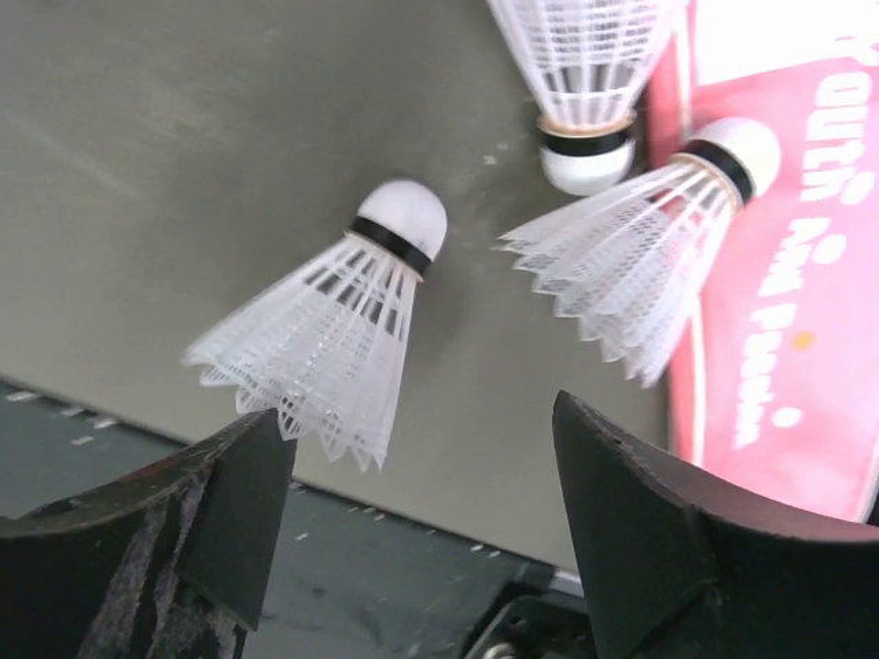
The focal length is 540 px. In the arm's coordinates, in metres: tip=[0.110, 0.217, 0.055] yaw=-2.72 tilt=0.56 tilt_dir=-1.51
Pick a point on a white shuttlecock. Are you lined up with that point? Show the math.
White shuttlecock: at (312, 350)
Where the gripper would land: (400, 349)
Error right in the picture ≈ -0.030 m
Error up in the picture ≈ 0.014 m
Picture right, in the arm's axes = (cos(yaw), sin(yaw)) = (cos(-2.72), sin(-2.72)) = (-0.912, -0.409)
Picture up, in the arm's axes = (-sin(yaw), cos(yaw)) = (0.409, -0.912)
Move = error right × picture right + error up × picture up = -0.030 × (-0.912, -0.409) + 0.014 × (0.409, -0.912) = (0.033, 0.000) m
Goal = tip + move = (0.110, 0.217) + (0.033, 0.000) = (0.143, 0.217) m
Distance to move = √(0.033² + 0.000²) = 0.033 m
Lined up (within 0.02 m)? 0.033 ≥ 0.02, so no
